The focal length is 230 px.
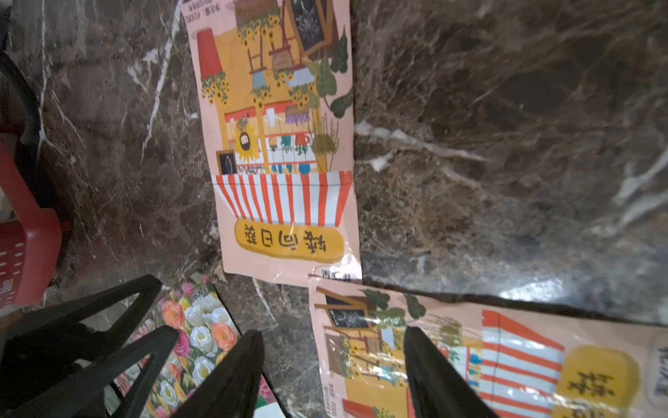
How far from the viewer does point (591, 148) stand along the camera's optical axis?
89mm

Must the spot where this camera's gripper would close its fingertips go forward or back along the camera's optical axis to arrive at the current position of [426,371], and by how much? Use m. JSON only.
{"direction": "back", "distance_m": 0.022}

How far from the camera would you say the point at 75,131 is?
25.0 cm

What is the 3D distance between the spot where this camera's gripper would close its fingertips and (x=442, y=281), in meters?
0.07

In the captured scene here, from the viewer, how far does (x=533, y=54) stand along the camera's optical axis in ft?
0.29

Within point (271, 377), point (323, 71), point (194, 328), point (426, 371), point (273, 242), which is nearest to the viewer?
point (426, 371)

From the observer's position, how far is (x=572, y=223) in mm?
96

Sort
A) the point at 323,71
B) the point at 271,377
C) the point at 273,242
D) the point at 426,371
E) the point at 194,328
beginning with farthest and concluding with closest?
1. the point at 194,328
2. the point at 271,377
3. the point at 273,242
4. the point at 323,71
5. the point at 426,371

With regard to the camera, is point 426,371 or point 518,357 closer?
point 426,371

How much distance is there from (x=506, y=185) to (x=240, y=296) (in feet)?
0.65

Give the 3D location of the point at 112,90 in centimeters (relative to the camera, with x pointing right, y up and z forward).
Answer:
(-19.4, 9.6, 20.6)

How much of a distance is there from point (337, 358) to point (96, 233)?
322mm

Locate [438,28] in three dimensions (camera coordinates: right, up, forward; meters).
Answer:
(0.046, 0.071, 0.100)

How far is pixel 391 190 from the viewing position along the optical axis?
0.408 feet

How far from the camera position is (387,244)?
0.13m

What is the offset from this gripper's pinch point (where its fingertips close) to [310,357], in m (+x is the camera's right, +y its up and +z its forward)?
(-0.018, -0.057, 0.084)

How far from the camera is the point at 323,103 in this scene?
125 millimetres

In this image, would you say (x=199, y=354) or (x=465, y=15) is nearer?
(x=465, y=15)

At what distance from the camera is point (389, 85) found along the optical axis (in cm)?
11.3

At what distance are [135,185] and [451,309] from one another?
28.0 cm

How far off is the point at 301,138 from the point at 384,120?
4.7 cm

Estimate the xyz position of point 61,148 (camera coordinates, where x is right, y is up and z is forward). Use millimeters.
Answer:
(-317, 63, 273)

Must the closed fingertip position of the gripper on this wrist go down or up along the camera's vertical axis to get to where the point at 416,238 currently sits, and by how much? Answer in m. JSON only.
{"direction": "up", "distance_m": 0.035}

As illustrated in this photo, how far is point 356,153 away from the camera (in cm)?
12.9

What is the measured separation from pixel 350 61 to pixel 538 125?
8.6cm

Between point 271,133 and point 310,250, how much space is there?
0.07 metres
